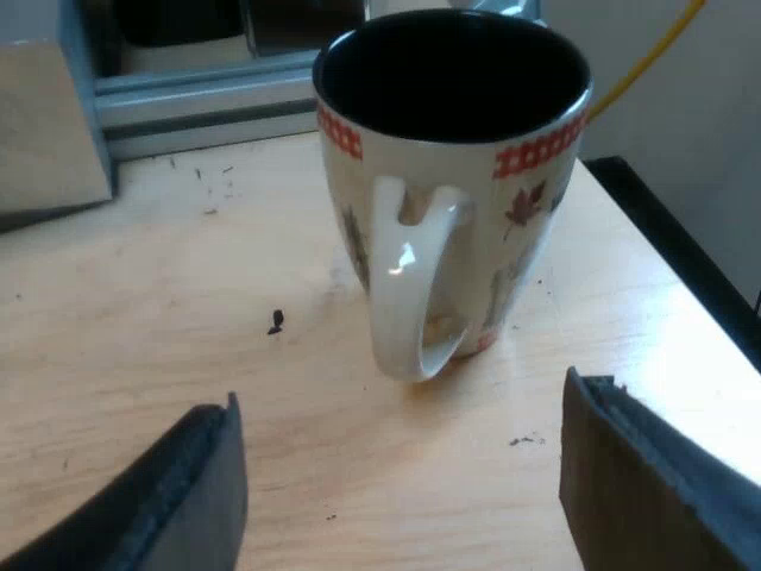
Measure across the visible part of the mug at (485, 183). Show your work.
True size ~ 7.2 cm
Edge pixels: (335, 209), (572, 169)
Size in pixels = sqrt((572 - 335)**2 + (209 - 169)**2) = 240 px
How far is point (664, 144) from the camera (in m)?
1.29
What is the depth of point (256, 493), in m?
0.23
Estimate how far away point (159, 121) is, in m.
0.36
